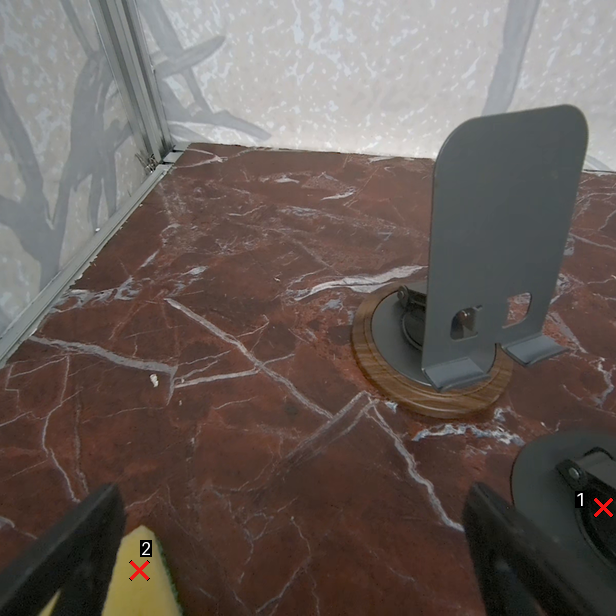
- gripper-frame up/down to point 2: Down: 52 millimetres
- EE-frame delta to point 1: Right: 135 millimetres, then down: 52 millimetres, then forward: 34 millimetres
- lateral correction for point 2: Left
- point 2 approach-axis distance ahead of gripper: 13 millimetres
